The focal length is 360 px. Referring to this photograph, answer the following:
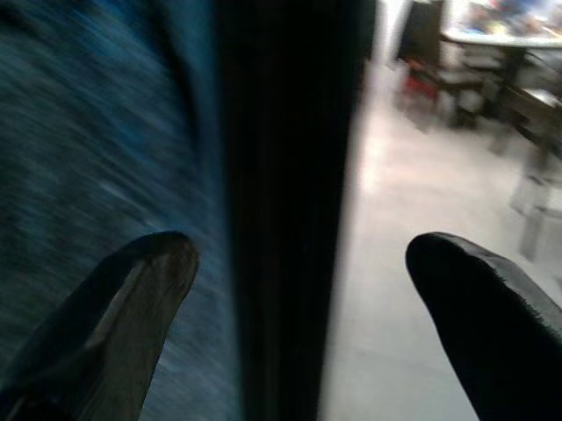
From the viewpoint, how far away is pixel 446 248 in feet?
0.288

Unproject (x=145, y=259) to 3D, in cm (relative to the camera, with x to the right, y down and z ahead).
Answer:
(-2.9, 1.1, 7.5)

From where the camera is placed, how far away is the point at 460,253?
8.2 centimetres

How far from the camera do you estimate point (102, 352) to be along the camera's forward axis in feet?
0.187

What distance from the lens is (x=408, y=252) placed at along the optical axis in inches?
4.29

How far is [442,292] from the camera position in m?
0.089

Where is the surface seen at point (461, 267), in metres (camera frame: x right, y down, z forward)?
(0.041, 0.014, 0.081)

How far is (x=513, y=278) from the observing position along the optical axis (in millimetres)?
69

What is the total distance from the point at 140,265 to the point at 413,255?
76mm

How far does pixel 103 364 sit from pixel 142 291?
0.053ft

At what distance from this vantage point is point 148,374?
7.8 cm

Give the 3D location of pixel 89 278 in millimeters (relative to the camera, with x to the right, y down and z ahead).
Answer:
(-40, 15, 74)

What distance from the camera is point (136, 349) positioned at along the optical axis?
69mm

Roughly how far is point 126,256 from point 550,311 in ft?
0.273

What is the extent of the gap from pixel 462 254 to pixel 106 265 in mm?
80

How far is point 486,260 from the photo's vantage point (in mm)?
74
